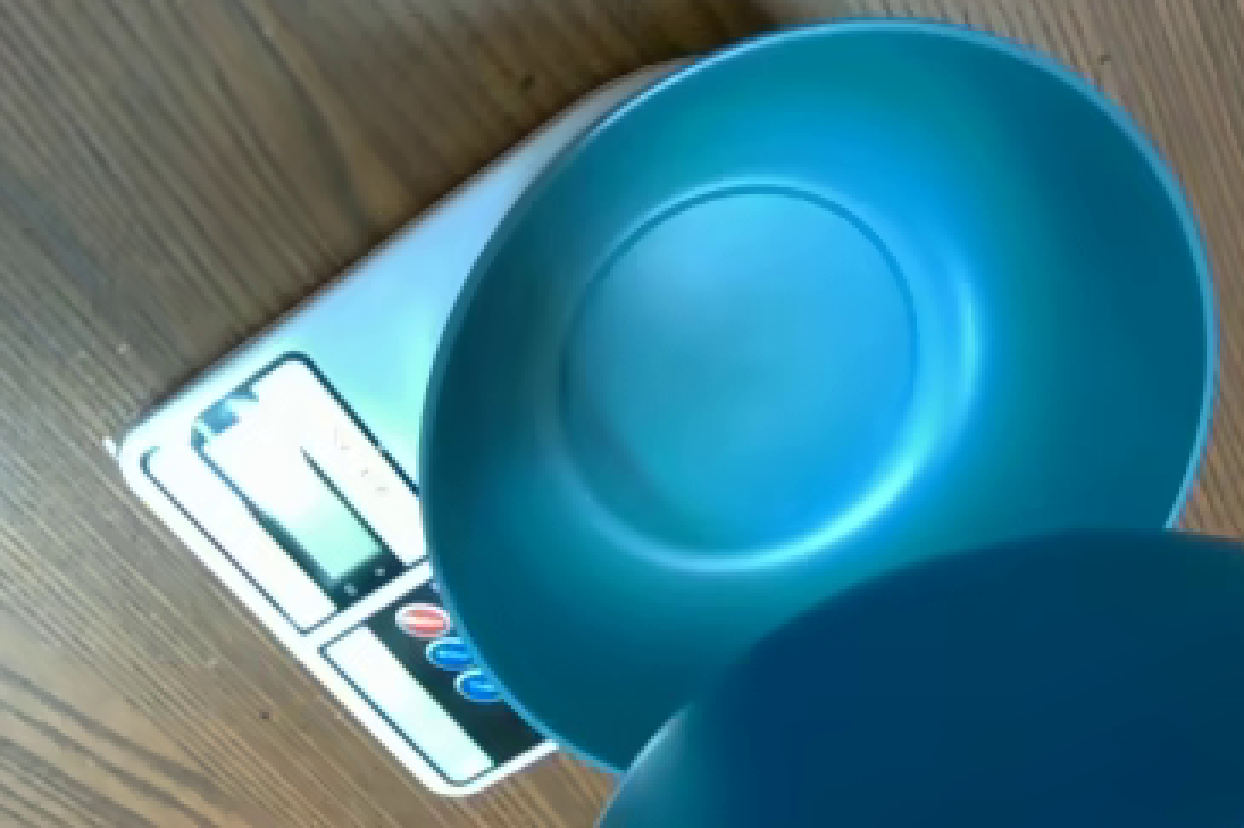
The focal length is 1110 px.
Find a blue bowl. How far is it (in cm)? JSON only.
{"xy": [826, 362], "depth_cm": 28.3}
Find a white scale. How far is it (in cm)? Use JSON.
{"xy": [270, 454], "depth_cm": 28.9}
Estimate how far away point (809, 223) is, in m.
0.263
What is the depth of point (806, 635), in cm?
8.7
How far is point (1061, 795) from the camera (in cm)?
6.2
